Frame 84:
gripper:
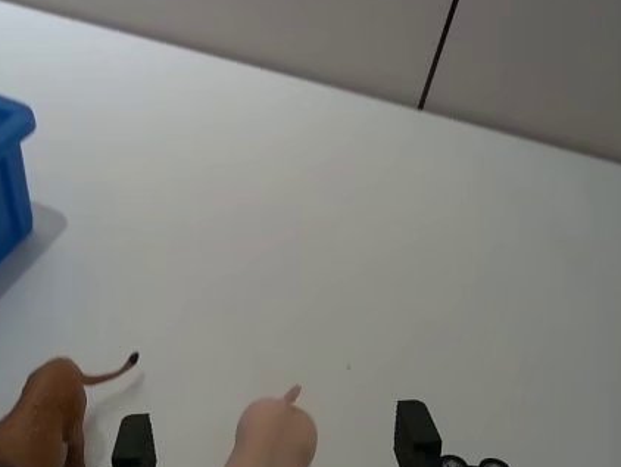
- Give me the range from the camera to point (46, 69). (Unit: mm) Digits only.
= 460
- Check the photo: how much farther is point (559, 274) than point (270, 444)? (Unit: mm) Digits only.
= 164
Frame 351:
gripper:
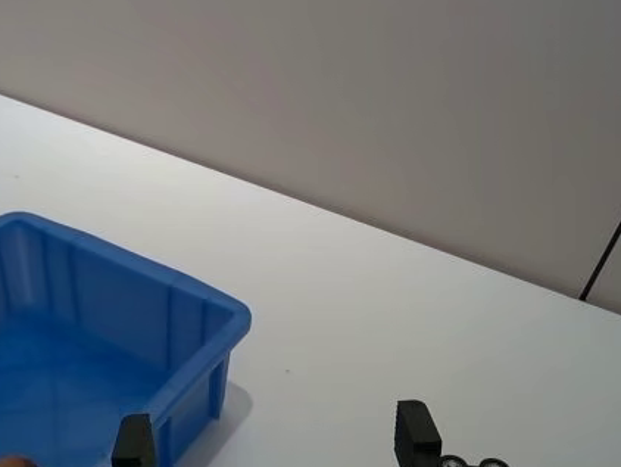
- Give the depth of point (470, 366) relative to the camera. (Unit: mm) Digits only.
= 411
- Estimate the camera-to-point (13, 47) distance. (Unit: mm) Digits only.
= 669
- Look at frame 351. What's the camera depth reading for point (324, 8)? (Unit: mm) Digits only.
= 502
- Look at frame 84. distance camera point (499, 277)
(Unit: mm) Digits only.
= 354
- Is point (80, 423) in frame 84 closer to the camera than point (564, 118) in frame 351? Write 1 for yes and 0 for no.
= 1
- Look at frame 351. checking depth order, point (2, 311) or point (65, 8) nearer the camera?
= point (2, 311)
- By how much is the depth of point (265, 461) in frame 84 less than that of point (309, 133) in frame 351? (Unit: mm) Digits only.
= 362
